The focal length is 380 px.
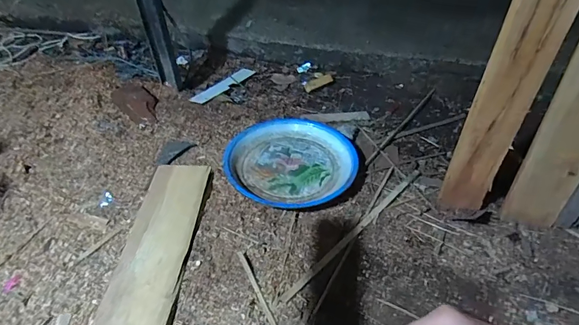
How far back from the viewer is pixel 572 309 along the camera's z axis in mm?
842

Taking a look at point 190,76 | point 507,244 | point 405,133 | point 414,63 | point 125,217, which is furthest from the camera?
point 190,76

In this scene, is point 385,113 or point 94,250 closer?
point 94,250

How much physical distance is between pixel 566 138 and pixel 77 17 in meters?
2.23

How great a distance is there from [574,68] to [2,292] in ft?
4.45

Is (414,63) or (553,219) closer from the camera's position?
(553,219)

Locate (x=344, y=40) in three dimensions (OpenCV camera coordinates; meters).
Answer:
(0.272, -0.608, 1.903)

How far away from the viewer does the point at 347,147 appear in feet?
4.03

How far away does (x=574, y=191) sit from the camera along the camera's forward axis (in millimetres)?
905

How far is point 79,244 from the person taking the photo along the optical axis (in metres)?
1.00

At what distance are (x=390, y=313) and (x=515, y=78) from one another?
0.57 m

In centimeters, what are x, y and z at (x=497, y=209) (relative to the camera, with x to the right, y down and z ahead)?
(57.3, 12.9, 105.5)

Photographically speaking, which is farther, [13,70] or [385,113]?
[13,70]

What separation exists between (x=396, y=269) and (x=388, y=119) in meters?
0.62

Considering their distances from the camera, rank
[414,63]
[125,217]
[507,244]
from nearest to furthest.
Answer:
[507,244] → [125,217] → [414,63]

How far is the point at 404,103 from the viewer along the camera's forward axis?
145.0 cm

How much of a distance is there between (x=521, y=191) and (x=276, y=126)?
0.74 meters

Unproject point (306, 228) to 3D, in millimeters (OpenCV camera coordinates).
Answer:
(46, 176, 1017)

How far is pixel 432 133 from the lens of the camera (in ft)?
4.31

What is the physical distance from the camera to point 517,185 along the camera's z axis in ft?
3.07

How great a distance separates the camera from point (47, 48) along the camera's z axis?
74.46 inches

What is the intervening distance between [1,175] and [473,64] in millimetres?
1658

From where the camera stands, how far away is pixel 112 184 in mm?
1141
